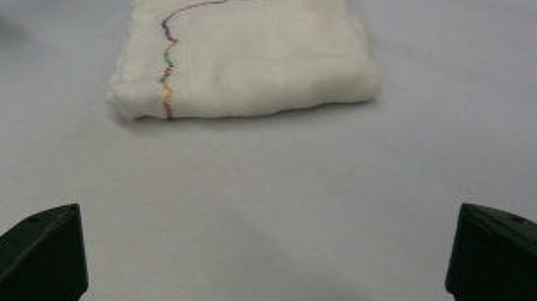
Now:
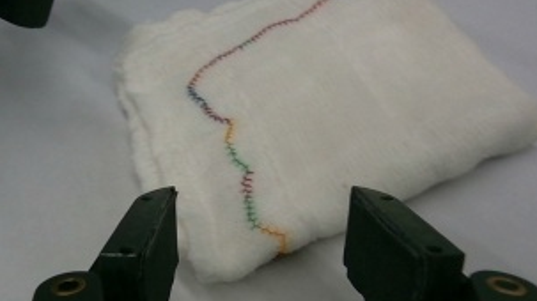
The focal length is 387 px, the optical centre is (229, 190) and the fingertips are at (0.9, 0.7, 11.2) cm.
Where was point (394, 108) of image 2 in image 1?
[276, 53]
